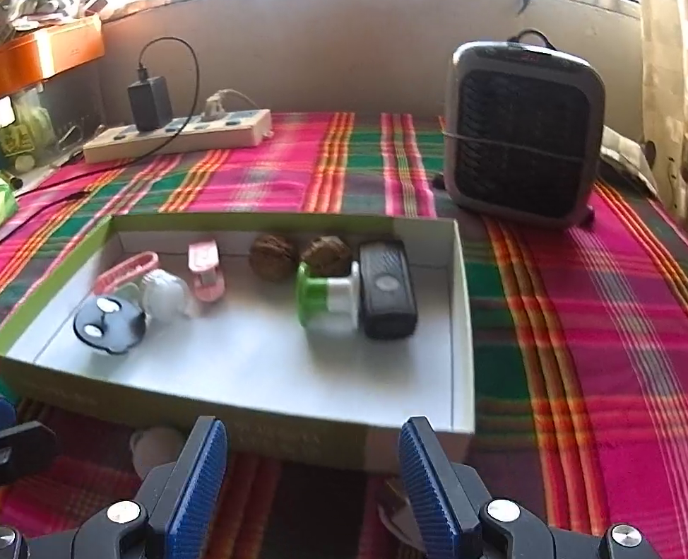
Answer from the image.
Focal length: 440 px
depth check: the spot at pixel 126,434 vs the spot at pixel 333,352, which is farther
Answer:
The spot at pixel 333,352.
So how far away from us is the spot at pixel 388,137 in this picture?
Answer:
18.9 in.
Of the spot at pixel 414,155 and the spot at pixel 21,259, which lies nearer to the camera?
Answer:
The spot at pixel 21,259.
